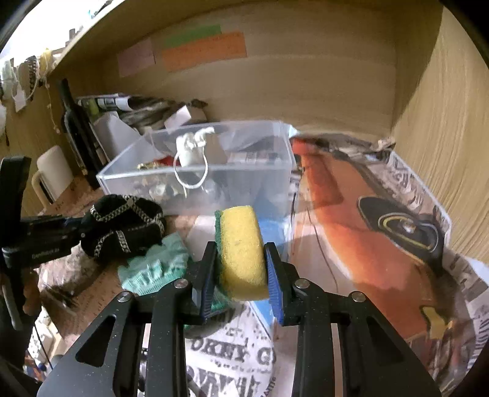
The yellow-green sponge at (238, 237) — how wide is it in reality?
My estimate is 2.4 centimetres.
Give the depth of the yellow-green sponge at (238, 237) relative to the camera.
That's 10.9 centimetres.
